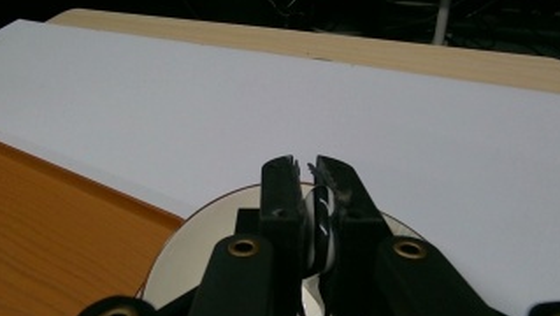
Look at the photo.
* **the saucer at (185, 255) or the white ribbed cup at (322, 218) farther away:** The saucer
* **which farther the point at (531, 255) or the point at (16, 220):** The point at (16, 220)
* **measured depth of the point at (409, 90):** 346 millimeters
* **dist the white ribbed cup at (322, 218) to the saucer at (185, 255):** 105 millimeters
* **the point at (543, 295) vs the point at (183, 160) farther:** The point at (183, 160)
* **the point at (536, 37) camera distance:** 1590 millimeters
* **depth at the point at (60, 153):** 351 millimeters
